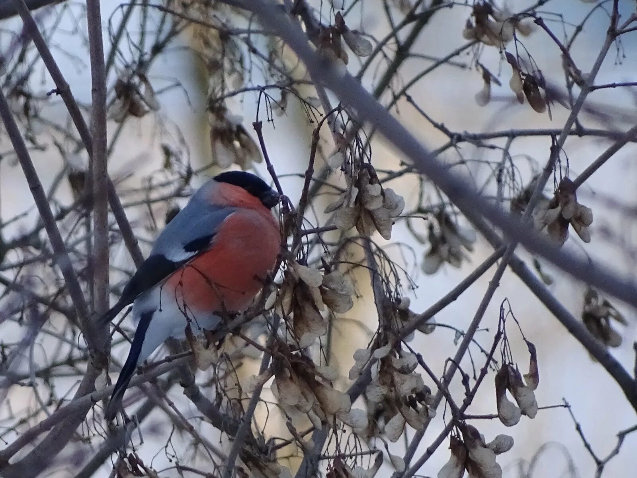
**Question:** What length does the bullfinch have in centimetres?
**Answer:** 14.5 centimeters

